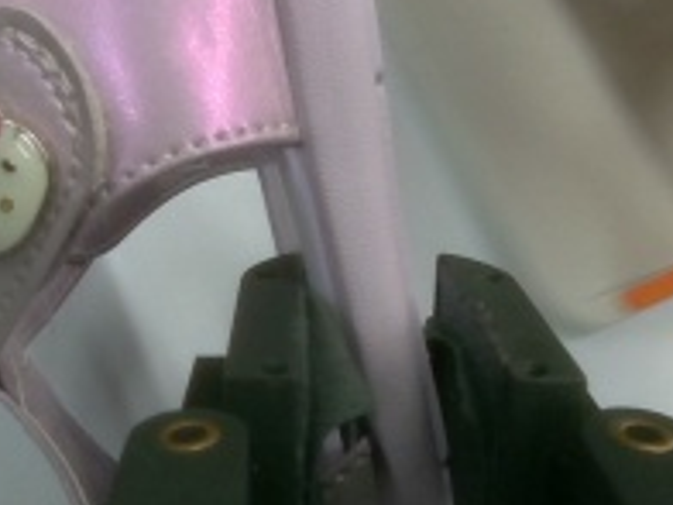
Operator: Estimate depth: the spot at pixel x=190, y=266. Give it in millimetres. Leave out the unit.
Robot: 195
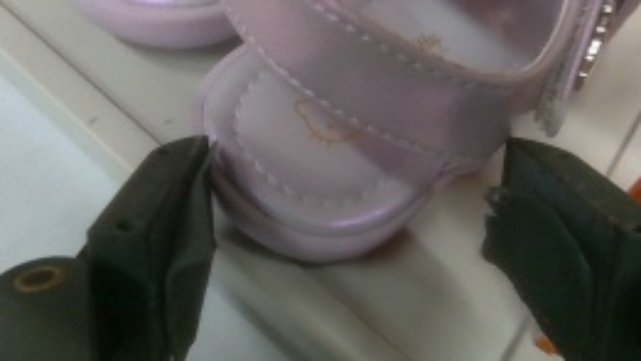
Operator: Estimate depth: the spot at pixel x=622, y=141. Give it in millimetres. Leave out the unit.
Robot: 150
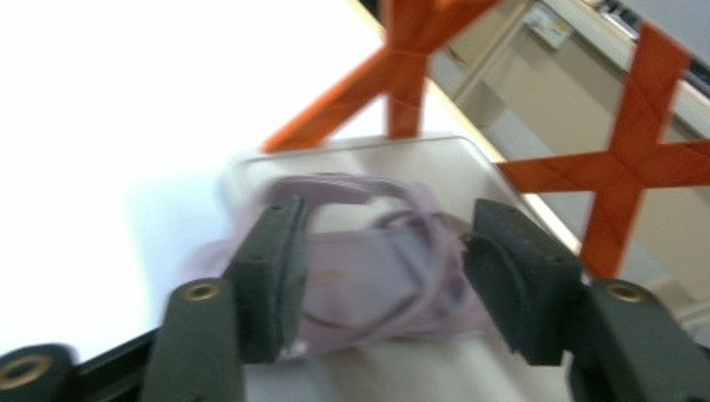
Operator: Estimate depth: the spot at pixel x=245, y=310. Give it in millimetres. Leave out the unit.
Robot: 70
